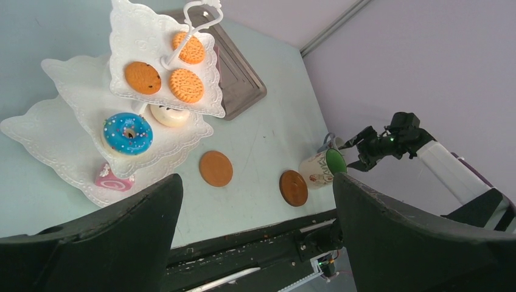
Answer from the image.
Hooking the blue doughnut located at [126, 131] and towing it rightward across the picture would take it which way, away from the centre or toward the centre? -> toward the centre
If the arm reached for the image centre instead of the blue doughnut located at [126, 131], which way would it need to shift to reach the blue doughnut located at [126, 131], right or left? -> left
If this photo were printed mirror-reversed across a two-page spread, which page would the orange round biscuit located at [142, 76] be on, right or left? -> right
